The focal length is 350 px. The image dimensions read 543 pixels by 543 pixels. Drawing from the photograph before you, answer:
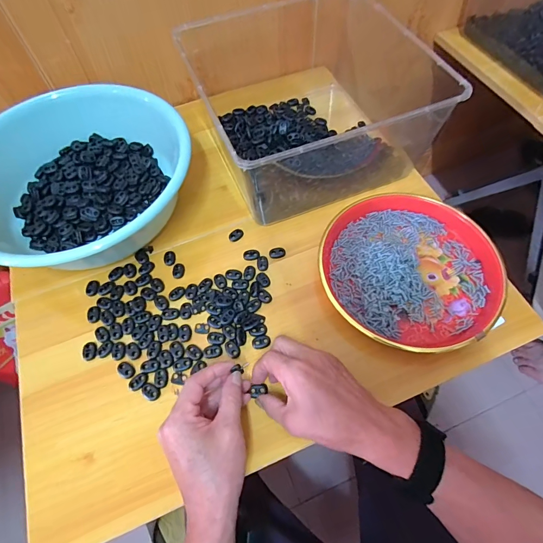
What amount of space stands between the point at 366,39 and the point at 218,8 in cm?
30.3

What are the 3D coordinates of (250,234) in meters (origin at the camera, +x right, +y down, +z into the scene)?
(-0.030, -0.051, 0.492)

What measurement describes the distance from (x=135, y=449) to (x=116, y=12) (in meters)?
0.55

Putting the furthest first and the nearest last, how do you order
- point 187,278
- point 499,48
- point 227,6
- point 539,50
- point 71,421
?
point 499,48 → point 539,50 → point 227,6 → point 187,278 → point 71,421

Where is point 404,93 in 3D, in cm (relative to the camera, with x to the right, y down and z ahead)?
(28.6, -38.4, 75.9)

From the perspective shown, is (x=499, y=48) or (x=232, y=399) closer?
(x=232, y=399)

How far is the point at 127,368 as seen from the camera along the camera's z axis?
0.40 metres

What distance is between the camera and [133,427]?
1.227 ft

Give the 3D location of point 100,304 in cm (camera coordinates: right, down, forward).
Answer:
(-21.3, 4.2, 43.9)

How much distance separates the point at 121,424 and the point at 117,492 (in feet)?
0.20

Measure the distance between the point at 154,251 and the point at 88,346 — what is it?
145 mm

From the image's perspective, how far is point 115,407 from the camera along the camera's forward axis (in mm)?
383

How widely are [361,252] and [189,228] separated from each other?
240mm

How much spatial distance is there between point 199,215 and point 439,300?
34.1 centimetres

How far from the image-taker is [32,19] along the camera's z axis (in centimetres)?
44.2

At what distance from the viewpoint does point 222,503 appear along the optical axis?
294 millimetres

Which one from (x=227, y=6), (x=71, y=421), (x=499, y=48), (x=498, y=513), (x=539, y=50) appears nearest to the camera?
(x=498, y=513)

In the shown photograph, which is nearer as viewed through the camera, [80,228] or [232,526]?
[232,526]

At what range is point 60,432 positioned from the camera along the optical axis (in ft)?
1.21

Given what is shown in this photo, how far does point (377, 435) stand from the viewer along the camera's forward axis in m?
0.31

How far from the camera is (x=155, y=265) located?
46.8 cm

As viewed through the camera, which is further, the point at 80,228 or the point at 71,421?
the point at 80,228

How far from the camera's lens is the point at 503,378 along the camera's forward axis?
2.756 ft
